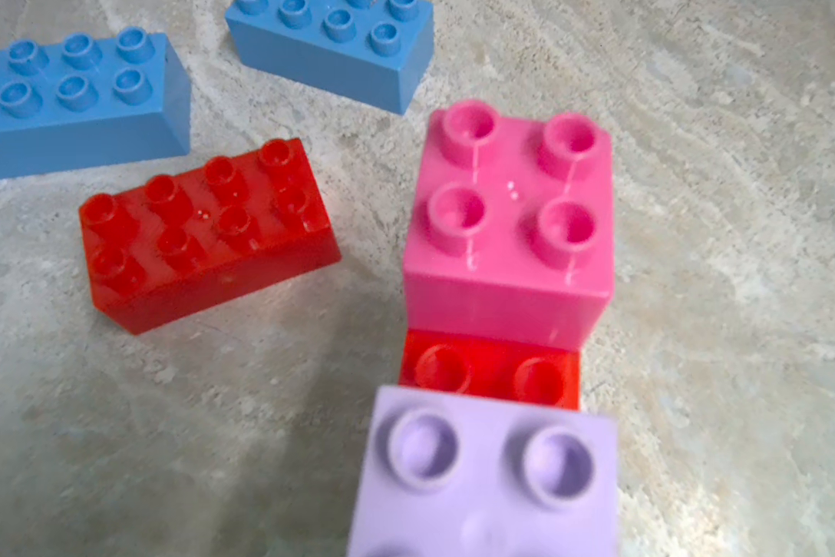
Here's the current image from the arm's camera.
**Before I go further, how long is the loose red brick near (x=206, y=235)? Tell me briefly.**
6.1cm or so.

**So how far away from us is the blue brick near (x=62, y=101) in this picture? Tell me briefly.**
It's roughly 15.1cm from the lens.

**How far from the camera would you say the pink brick near (x=509, y=227) is? Tell me briefly.**
Estimated at 7.3cm.

**Which one's nearer, the loose red brick near (x=206, y=235) or the lilac brick near (x=483, y=547)? Tell me briefly.**
It's the lilac brick.

